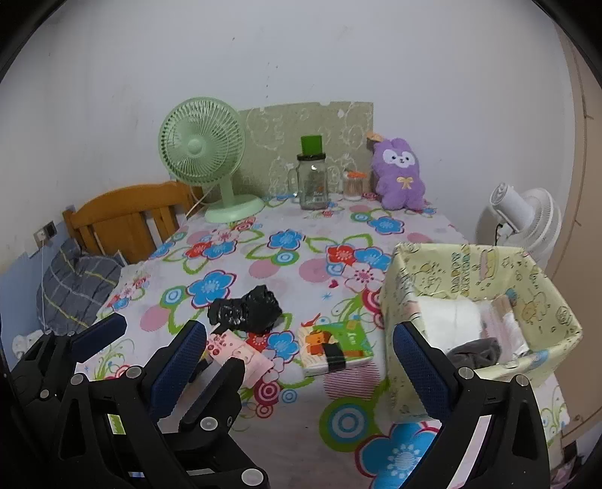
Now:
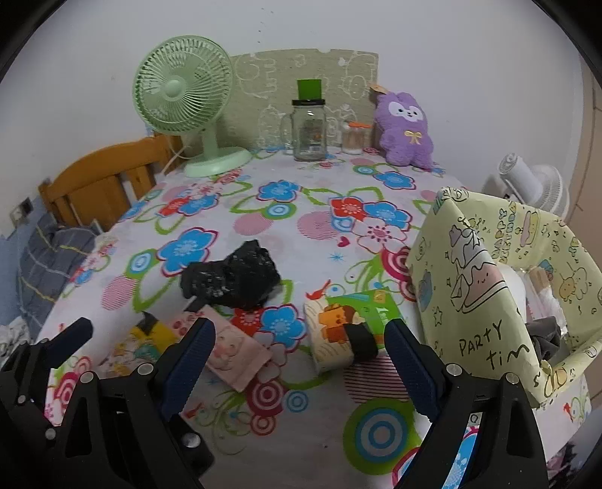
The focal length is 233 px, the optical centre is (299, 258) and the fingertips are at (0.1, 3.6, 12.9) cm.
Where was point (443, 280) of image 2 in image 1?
[392, 313]
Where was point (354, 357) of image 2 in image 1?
[329, 367]
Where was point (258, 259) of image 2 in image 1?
[265, 298]
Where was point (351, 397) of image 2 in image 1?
[327, 395]
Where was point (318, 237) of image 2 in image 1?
[314, 280]
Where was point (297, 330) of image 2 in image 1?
[292, 348]
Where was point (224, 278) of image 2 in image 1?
[241, 311]
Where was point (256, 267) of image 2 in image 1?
[264, 304]
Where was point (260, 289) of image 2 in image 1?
[267, 319]
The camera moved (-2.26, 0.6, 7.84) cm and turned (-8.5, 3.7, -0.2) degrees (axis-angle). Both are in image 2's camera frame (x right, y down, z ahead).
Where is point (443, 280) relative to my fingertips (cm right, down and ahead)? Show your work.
In image 1: (392, 313)
Lens distortion: too large to triangulate
Estimated depth ≈ 13.3 cm
Right of the camera ≈ 9.6 cm
Down from the camera ≈ 1.5 cm
Offset = (right, down, depth) − fingertips = (9.6, 1.5, 13.3) − (0.1, 3.6, 12.9) = (9.5, -2.1, 0.4) cm
Between the fingers? no
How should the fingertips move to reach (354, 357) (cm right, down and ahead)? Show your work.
In image 1: (329, 367)
Lens distortion: small
Corrected for the turn = (329, 367) rotated by (8.5, -3.7, 0.2) degrees = (312, 327)
Shift in x = 312 − 354 = -42 px
Pixels from centre = 312 − 299 = 13 px
Depth = (focal length × move right − pixels from centre × move ahead) / shift = (233 × (-2.26) − 13 × 7.84) / (-42) = (-526.58 − 101.92) / (-42) = -628.5 / (-42) = 15.0 cm
Right of the camera ≈ 3.9 cm
Down from the camera ≈ 7.0 cm
Offset = (right, down, depth) − fingertips = (3.9, 7.0, 15.0) − (0.1, 3.6, 12.9) = (3.8, 3.4, 2.1) cm
Between the fingers? no
